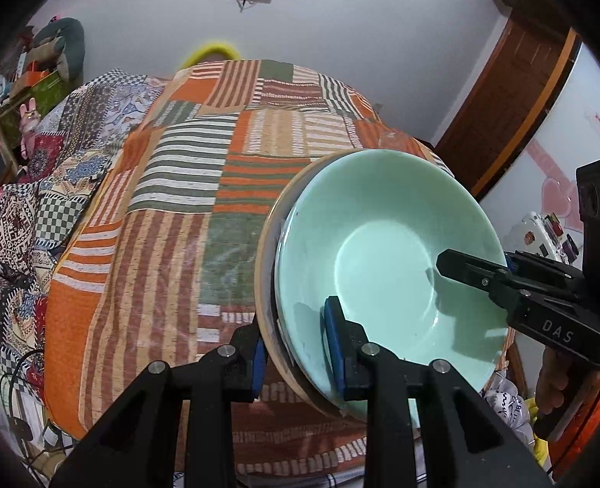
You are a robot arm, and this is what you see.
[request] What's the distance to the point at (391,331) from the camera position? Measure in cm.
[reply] The camera is 13.1cm from the point at (391,331).
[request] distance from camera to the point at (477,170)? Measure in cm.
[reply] That's 156.1cm.
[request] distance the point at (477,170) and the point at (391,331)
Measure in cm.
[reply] About 217.4cm.
